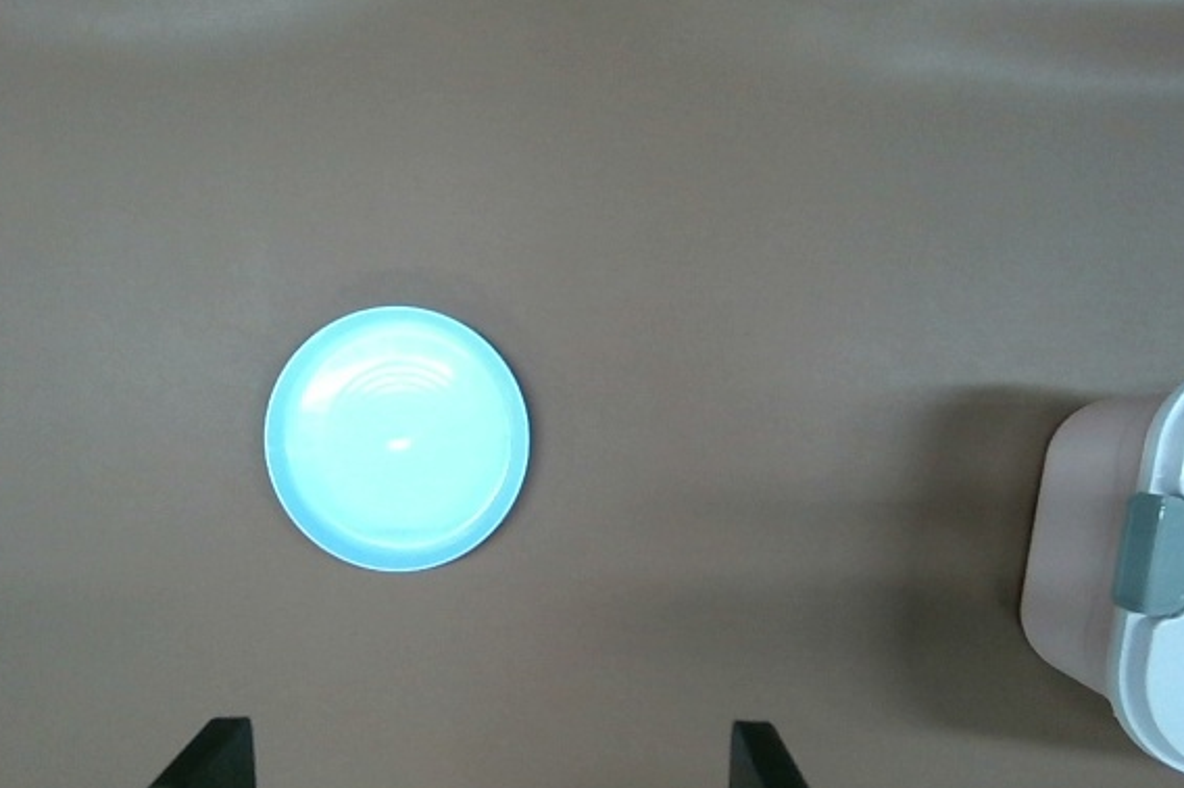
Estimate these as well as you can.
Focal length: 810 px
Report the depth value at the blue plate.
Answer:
0.576 m
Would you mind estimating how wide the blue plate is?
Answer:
0.185 m
